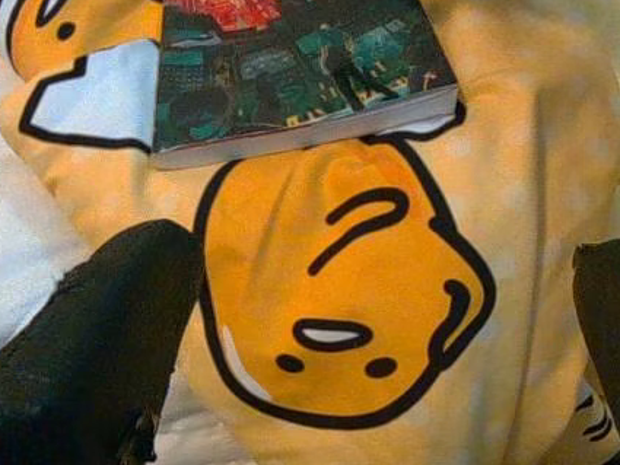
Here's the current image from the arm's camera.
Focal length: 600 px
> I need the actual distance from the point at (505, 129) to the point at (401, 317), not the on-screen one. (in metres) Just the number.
0.093
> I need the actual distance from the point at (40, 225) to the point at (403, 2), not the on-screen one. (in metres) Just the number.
0.217
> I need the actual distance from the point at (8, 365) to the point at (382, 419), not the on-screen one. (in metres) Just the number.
0.194
